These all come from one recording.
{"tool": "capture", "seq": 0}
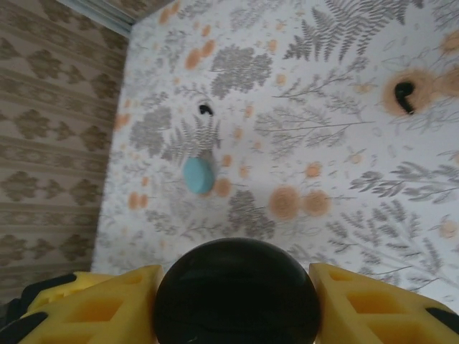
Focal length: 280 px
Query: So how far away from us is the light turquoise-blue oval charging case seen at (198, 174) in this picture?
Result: Estimated at 16.4 inches.
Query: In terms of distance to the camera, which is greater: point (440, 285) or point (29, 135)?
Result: Point (29, 135) is further.
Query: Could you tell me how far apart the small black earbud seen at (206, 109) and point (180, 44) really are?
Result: About 7.1 inches.
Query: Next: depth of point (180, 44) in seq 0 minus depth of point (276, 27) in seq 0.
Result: Point (180, 44) in seq 0 is 6.2 inches farther back.
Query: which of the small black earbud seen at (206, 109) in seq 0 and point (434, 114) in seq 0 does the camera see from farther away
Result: Probably the small black earbud seen at (206, 109) in seq 0.
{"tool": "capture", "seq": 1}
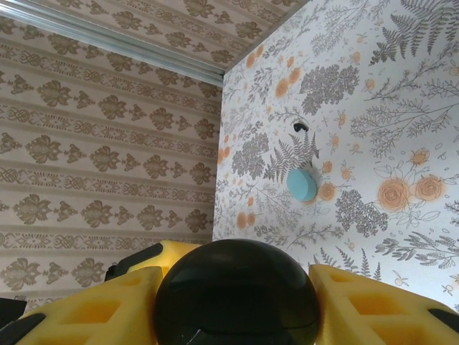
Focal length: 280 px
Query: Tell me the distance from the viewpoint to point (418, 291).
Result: Around 12.2 inches.
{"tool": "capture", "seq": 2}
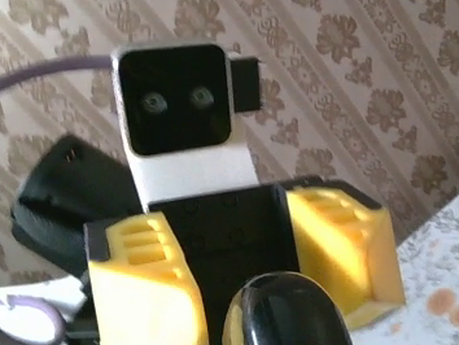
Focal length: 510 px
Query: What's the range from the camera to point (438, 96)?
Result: The depth is 30.0 inches.
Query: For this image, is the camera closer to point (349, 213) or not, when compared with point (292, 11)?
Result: yes
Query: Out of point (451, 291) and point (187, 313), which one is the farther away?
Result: Point (451, 291), it's more distant.
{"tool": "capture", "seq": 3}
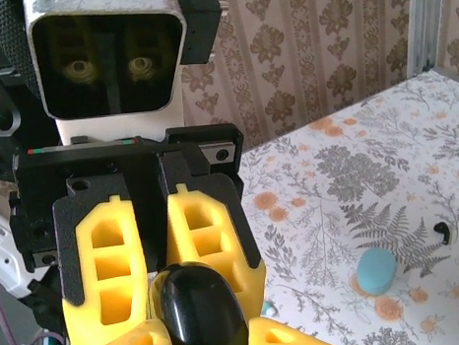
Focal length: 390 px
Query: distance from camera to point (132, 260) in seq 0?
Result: I'd estimate 21.8 inches.
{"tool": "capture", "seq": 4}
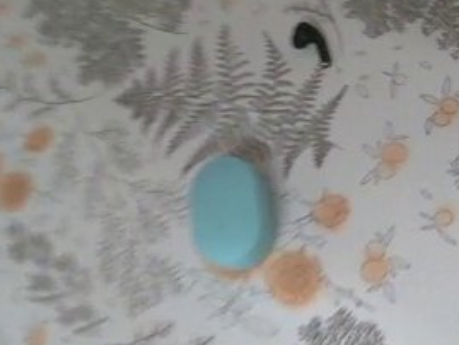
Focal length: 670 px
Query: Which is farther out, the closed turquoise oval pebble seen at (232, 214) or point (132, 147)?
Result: It's point (132, 147).
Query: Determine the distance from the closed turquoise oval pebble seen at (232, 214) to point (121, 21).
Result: Close to 7.5 inches.
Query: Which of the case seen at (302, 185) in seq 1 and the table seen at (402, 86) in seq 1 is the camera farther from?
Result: The case.
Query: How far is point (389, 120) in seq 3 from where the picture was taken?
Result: The camera is 28.4 inches from point (389, 120) in seq 3.
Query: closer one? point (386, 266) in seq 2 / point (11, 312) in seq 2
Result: Closer: point (386, 266) in seq 2
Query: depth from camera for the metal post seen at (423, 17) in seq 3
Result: 31.4 inches or so.
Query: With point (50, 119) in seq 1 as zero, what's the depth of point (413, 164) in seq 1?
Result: Estimated -13.4 inches.
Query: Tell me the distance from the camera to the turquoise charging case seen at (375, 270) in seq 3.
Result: 18.5 inches from the camera.
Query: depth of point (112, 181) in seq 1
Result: Close to 28.7 inches.
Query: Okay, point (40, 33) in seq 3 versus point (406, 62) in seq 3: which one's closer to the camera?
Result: Point (40, 33) in seq 3 sits closer.
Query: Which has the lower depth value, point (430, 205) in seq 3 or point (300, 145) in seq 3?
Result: The closer one is point (430, 205) in seq 3.
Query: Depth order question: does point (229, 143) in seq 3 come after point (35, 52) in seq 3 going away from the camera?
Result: yes
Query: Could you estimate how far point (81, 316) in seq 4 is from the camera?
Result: Depth: 15.8 inches.
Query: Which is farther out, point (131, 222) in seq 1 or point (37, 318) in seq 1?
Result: It would be point (131, 222) in seq 1.
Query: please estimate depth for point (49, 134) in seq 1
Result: 26.4 inches or so.
